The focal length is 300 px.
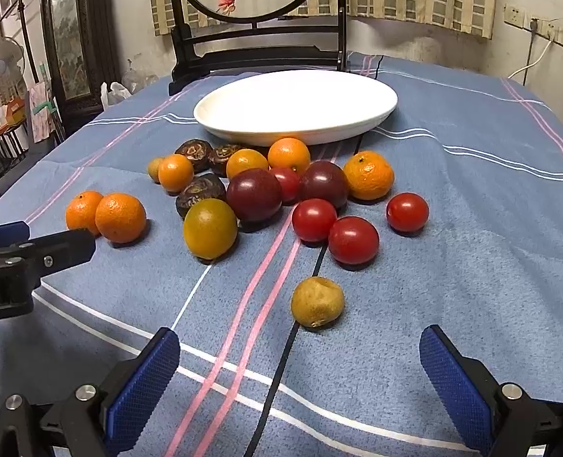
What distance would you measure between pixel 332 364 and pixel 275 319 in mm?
42

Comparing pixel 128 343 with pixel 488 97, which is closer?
pixel 128 343

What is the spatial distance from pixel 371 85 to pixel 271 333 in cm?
37.1

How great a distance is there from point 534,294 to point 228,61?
2.080 ft

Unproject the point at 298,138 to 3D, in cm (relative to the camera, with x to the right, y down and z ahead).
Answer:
(1.5, -8.4, 27.3)

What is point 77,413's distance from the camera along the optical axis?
5.3 centimetres

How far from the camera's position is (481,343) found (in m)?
0.135

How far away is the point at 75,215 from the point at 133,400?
8.55 inches

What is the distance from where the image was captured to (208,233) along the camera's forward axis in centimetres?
19.0

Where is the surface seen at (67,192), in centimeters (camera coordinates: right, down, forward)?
(-27.8, -5.1, 31.4)

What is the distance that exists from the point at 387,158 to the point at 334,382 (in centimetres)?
22.3

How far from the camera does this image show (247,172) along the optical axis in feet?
0.703

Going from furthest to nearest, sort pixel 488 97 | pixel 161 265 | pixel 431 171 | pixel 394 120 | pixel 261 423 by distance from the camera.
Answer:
pixel 488 97 > pixel 394 120 > pixel 431 171 > pixel 161 265 > pixel 261 423

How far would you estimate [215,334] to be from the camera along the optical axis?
16.0 centimetres

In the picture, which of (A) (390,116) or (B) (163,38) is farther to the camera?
(B) (163,38)

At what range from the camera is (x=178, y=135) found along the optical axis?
1.231ft

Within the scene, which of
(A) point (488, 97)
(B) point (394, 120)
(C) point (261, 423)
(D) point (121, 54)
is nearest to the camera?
(C) point (261, 423)

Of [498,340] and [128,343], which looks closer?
[498,340]

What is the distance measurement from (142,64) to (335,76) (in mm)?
1468

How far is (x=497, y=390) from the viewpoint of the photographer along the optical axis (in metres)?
0.057

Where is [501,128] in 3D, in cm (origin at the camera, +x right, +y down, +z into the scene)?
(32.1, -15.5, 33.7)

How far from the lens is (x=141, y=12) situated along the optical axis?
1.157 m

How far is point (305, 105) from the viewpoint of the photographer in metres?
0.393
